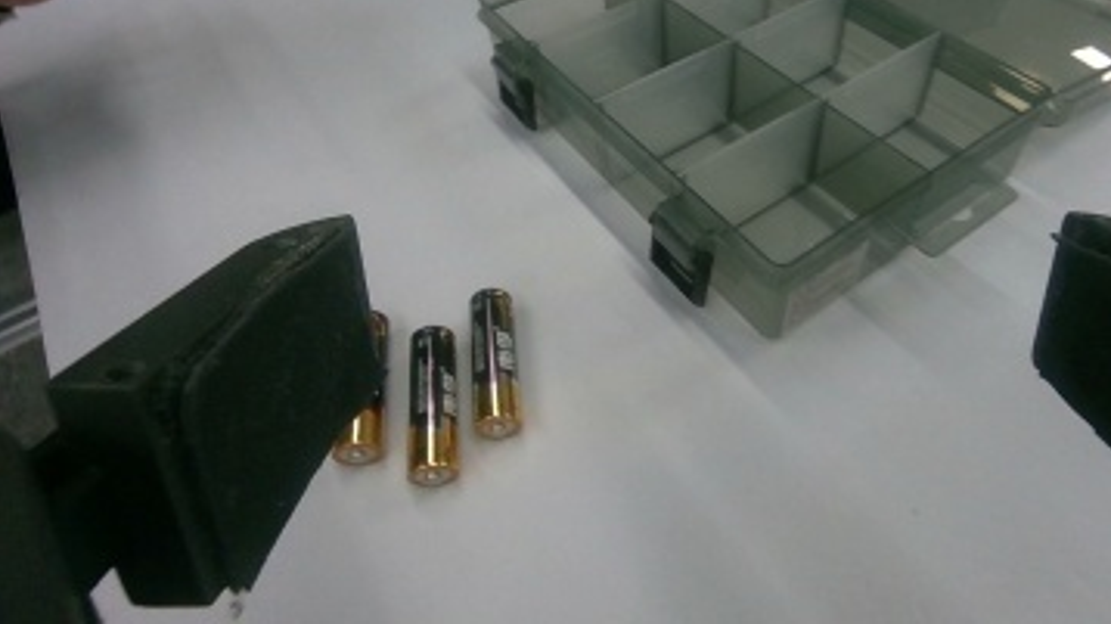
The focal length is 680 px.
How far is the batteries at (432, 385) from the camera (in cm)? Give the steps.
Real size: about 4.9 cm
Opposite edges: (432, 327), (432, 485)
Size in pixels = 485 - 327 = 158 px
Distance = focal length * real size / size in pixels = 680 * 4.9 / 158 = 21.1 cm
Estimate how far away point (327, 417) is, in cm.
7.7
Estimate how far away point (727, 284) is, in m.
0.22
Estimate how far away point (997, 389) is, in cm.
20.5
